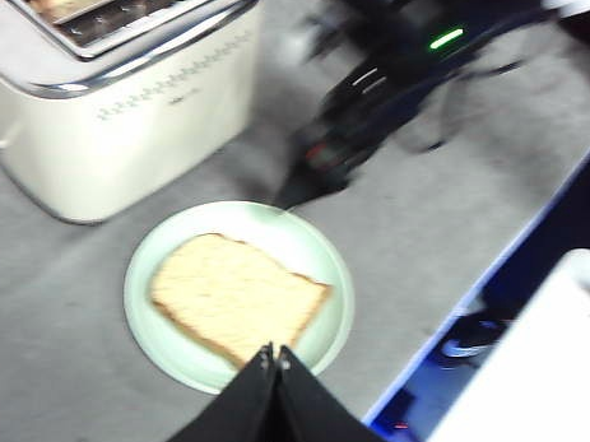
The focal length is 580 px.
For the toaster to end up horizontally centred in the image, which way sideways does it need to move?
[A] right [B] left
[A] right
Quick check: is the bread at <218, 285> less than 0.07 metres wide?
[A] No [B] Yes
[A] No
In the camera view, which way is the toaster from the plate at <283, 235>: left or right?
[A] right [B] left
[B] left
In image coordinates, is the bread located right or left of the toaster?
[A] right [B] left
[A] right
